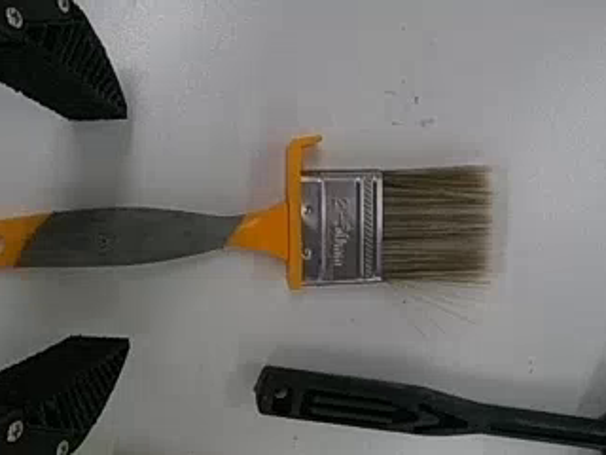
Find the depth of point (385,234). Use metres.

0.180 m or so.

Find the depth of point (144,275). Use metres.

0.178 m or so.

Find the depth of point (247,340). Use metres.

0.189 m or so.

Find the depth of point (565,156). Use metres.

0.203 m or so.

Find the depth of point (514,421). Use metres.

0.198 m or so.

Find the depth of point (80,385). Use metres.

0.133 m or so.

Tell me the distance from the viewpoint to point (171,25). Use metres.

0.168 m, roughly.

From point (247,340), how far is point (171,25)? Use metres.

~0.142 m

